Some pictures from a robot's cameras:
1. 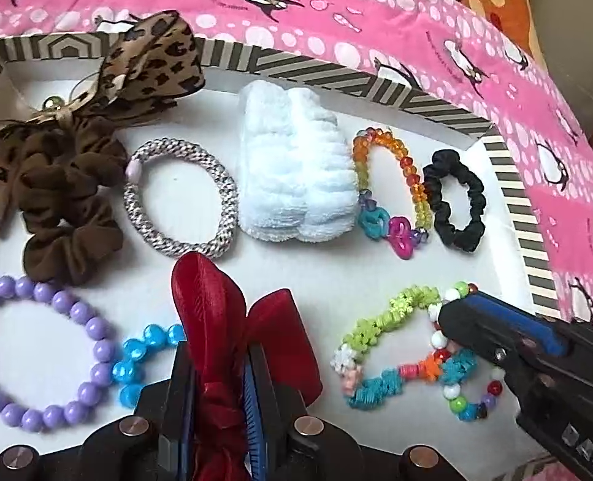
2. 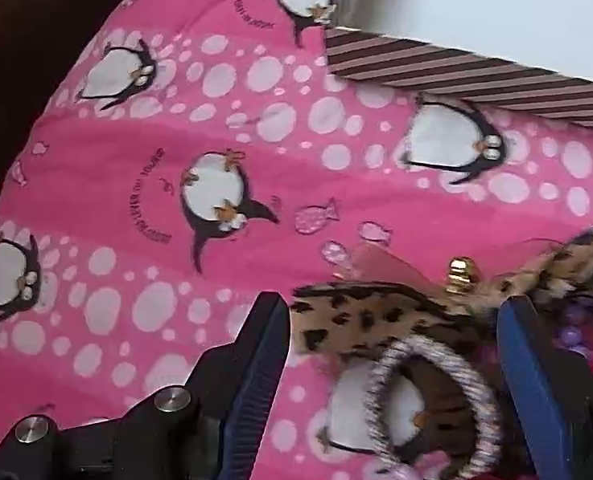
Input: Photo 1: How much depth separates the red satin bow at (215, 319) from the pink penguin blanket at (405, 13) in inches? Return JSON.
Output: {"answer_in": 7.1}
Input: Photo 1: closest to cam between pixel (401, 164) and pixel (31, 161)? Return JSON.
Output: {"answer": "pixel (31, 161)"}
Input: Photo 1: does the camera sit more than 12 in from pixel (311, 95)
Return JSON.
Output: {"answer": false}
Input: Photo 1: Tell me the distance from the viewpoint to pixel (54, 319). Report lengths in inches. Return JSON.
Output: {"answer_in": 5.0}
